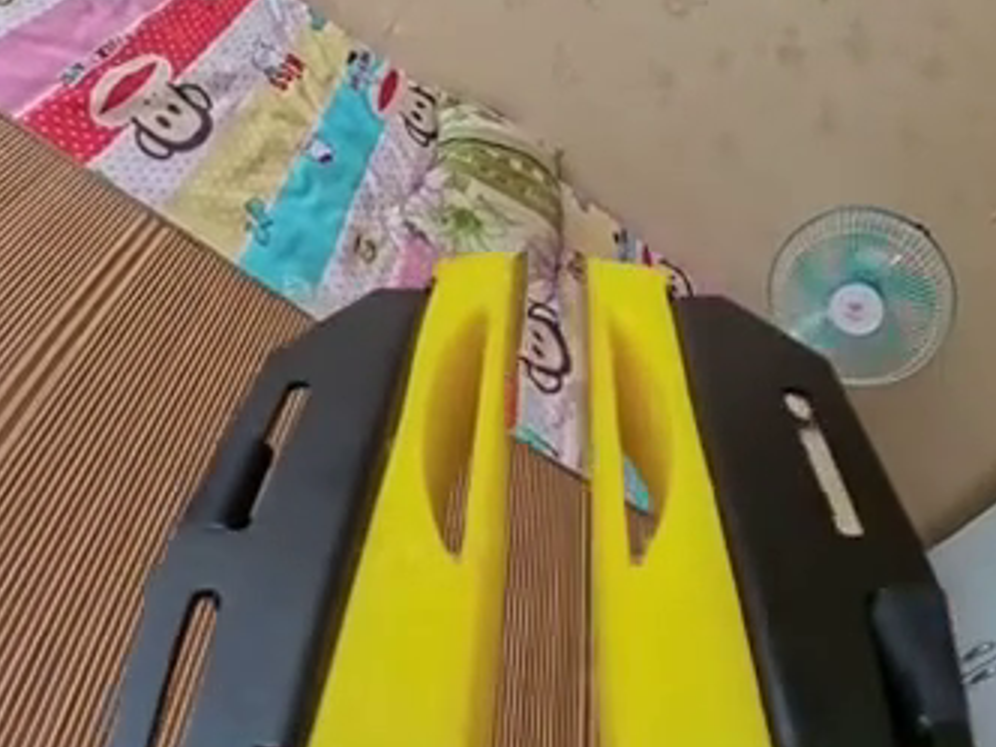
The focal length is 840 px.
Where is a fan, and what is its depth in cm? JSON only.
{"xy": [868, 286], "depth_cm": 174.6}
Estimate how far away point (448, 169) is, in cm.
165.7
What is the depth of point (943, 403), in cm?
238.8
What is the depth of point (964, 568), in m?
2.480
